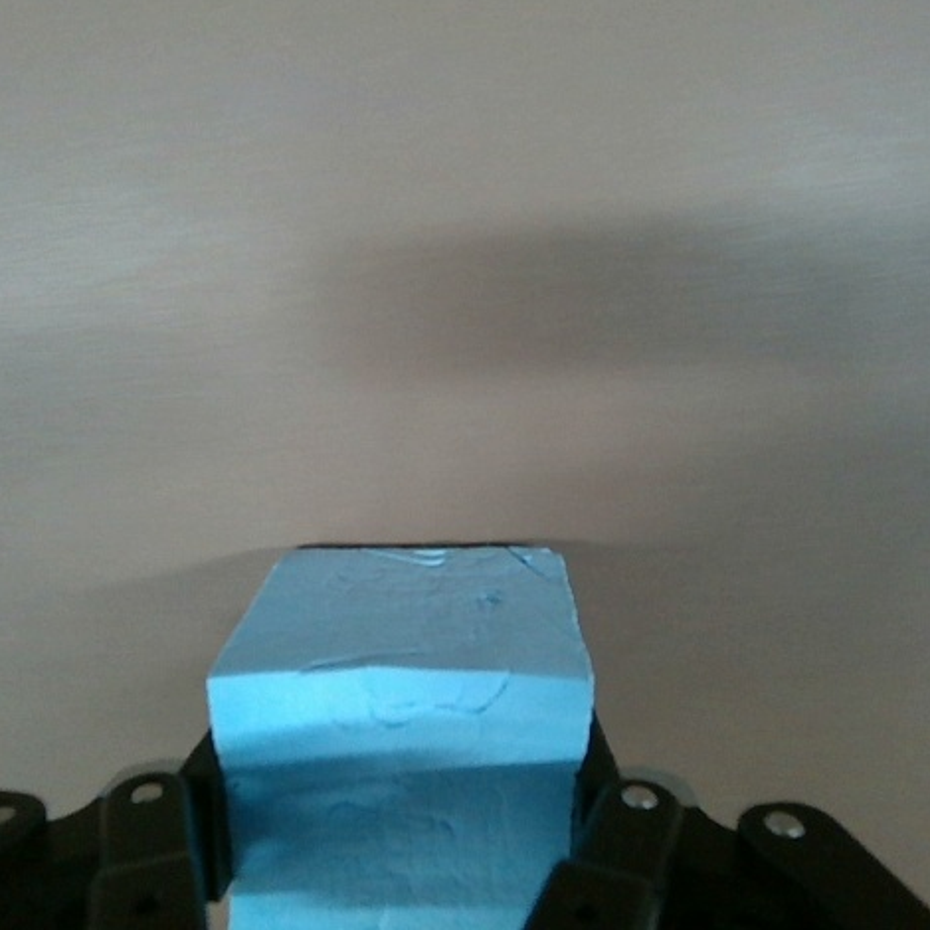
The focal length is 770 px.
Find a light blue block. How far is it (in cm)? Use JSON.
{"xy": [400, 693], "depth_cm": 11.5}
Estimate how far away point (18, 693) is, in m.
0.177
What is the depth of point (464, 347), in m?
0.164
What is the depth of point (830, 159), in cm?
15.9
